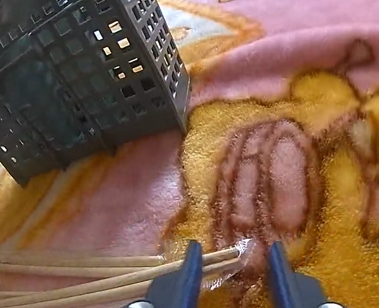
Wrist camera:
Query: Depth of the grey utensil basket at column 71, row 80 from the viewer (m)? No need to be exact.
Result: 0.18 m
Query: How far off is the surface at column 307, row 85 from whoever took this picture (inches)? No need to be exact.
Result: 7 in
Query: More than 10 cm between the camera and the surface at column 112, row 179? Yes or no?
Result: yes
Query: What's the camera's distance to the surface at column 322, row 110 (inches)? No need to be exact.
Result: 7 in
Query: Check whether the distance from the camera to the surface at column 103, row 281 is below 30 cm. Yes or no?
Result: yes
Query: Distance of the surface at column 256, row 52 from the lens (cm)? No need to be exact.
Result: 23 cm
